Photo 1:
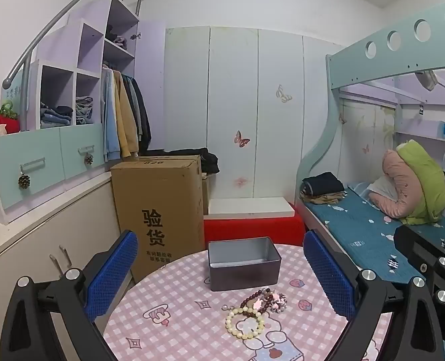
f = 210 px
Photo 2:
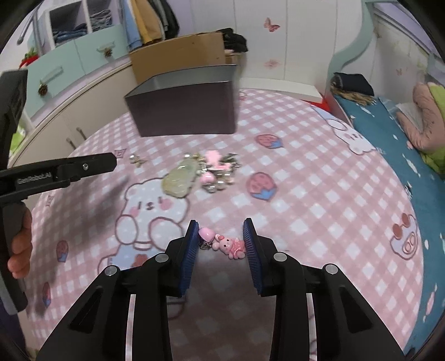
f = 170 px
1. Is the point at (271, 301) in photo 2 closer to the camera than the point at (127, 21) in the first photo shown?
yes
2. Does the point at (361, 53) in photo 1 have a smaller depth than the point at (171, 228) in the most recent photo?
no
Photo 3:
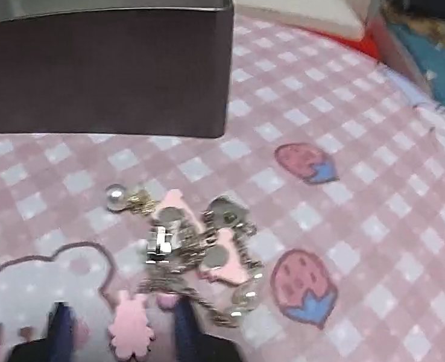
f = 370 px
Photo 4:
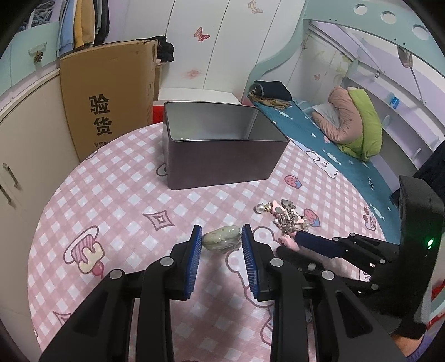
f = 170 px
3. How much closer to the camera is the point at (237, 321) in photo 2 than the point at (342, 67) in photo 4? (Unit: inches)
46.2 inches
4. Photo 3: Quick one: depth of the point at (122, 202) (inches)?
6.1 inches
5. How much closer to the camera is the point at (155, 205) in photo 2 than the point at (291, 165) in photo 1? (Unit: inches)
62.0 inches
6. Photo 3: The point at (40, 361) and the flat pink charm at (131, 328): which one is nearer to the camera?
the point at (40, 361)
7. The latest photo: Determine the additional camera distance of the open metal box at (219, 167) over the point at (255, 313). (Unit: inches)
2.6 inches
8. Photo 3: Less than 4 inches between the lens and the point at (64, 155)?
no
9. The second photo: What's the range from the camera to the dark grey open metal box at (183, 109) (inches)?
7.4 inches
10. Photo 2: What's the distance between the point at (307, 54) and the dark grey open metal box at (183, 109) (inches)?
56.6 inches
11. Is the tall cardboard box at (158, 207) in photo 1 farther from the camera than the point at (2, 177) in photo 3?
yes
